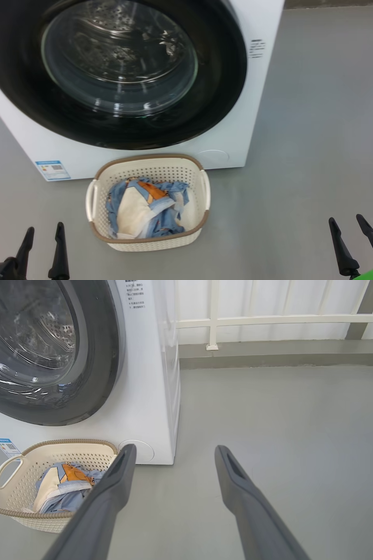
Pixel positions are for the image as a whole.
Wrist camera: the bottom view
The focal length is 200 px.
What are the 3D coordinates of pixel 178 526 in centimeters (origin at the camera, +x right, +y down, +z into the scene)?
(-1.9, 25.1, 47.6)

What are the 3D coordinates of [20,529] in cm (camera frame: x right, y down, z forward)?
(-42.2, 27.9, 46.9)

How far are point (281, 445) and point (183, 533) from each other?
41.2 cm

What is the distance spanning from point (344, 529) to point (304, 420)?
386mm

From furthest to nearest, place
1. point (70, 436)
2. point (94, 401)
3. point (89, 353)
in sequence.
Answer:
1. point (70, 436)
2. point (94, 401)
3. point (89, 353)

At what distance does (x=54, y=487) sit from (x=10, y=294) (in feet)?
1.402

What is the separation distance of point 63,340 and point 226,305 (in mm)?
937

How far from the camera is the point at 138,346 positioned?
0.374 metres

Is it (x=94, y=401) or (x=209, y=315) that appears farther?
(x=209, y=315)

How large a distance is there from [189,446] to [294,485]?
30.8 centimetres

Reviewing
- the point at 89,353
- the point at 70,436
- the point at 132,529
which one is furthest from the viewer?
the point at 70,436

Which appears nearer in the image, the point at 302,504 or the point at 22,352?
the point at 22,352

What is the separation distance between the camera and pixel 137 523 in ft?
1.584

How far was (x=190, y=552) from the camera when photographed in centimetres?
43.5

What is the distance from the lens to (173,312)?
553 mm

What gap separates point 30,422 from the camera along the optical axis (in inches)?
18.28

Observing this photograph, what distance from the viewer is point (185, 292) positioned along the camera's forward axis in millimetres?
1042

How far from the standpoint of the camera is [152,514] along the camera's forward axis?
0.499 m

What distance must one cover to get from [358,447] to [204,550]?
573 millimetres

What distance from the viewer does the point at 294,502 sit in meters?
0.520

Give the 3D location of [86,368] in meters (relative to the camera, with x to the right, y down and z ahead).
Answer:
(-0.193, -0.099, 0.374)

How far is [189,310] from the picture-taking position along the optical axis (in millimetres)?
1094

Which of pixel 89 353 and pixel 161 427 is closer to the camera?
pixel 89 353
